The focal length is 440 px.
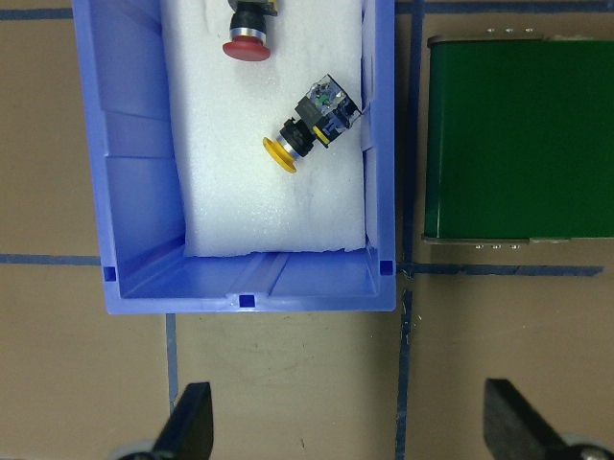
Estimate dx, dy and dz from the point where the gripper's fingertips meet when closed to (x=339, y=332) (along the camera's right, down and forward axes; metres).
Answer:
(0.017, 0.044, 0.289)

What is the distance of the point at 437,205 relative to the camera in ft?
1.15

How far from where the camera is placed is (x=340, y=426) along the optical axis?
1.532ft

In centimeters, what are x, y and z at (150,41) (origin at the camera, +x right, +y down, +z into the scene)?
(-13.1, -15.6, 36.4)

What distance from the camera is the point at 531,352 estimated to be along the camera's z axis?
44.1 centimetres

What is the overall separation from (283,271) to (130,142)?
0.15m

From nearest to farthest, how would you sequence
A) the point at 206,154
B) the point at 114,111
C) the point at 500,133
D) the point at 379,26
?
the point at 379,26 → the point at 114,111 → the point at 500,133 → the point at 206,154

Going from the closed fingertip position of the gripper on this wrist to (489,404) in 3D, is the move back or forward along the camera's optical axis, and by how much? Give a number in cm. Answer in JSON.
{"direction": "back", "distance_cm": 2.0}

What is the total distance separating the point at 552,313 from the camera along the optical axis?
1.421ft

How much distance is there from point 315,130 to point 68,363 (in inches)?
14.32

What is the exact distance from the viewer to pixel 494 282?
431 millimetres

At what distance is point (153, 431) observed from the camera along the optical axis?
481 millimetres

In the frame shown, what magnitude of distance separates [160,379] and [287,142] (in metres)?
0.29

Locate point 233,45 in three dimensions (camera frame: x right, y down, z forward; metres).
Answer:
(-0.060, -0.146, 0.349)

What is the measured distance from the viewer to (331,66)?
380 millimetres

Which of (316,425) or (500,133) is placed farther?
(316,425)

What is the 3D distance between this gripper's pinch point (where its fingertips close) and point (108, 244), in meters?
0.21

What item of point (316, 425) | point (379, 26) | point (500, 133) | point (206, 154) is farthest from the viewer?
point (316, 425)

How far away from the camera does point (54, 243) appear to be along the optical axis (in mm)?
451

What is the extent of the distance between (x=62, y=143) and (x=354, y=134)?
0.28 metres

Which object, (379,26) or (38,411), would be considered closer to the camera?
(379,26)

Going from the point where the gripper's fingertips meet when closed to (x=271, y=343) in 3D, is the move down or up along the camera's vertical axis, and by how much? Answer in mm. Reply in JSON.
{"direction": "down", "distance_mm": 57}

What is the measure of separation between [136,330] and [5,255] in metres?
0.15

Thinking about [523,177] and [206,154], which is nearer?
[523,177]

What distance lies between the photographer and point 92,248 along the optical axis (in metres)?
0.45

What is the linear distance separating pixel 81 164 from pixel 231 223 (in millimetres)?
167

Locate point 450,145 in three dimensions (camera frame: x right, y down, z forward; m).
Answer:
(0.108, -0.067, 0.342)
